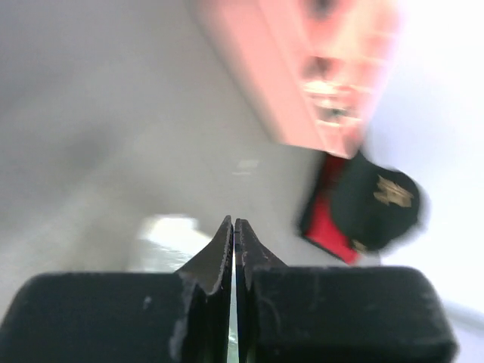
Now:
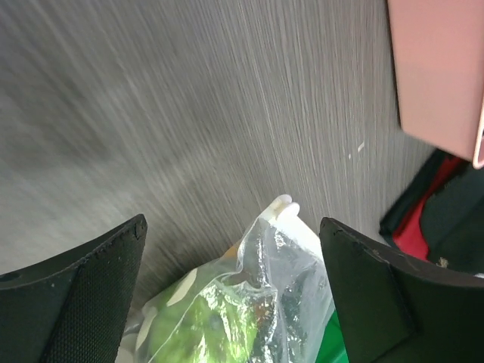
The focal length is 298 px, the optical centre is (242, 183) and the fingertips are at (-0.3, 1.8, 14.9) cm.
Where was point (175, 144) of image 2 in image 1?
[63, 183]
